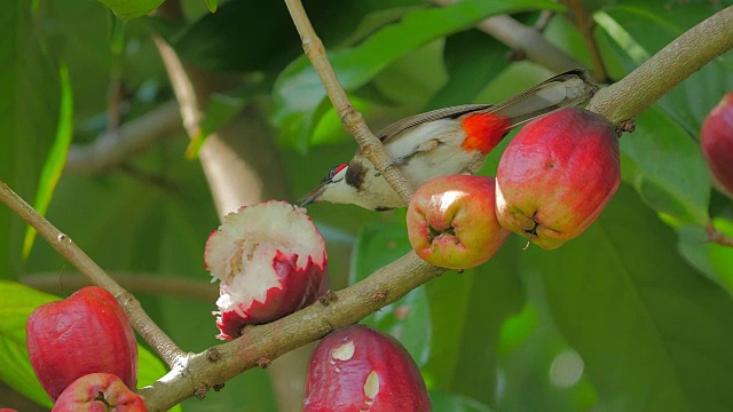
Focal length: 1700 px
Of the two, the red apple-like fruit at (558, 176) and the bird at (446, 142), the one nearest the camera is the red apple-like fruit.
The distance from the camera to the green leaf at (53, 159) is 124.3 centimeters.
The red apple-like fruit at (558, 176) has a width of 6.6 centimeters.
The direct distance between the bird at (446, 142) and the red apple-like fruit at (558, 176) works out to 18.8 centimeters.
